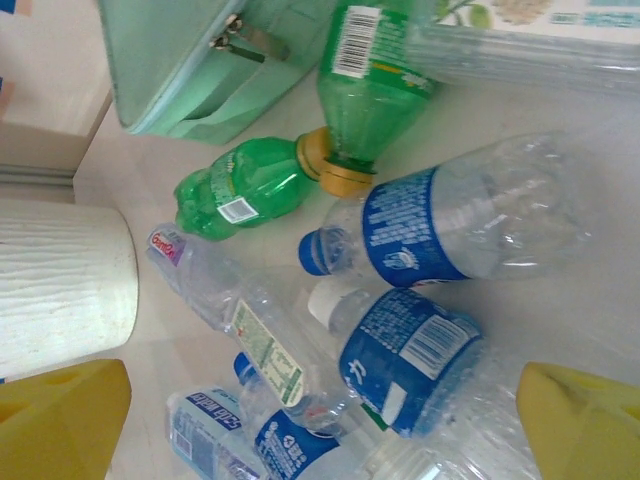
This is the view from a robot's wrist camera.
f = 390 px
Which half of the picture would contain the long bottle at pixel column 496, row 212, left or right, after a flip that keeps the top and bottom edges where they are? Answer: Left
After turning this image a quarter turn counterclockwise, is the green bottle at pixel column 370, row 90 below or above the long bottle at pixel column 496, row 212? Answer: Below
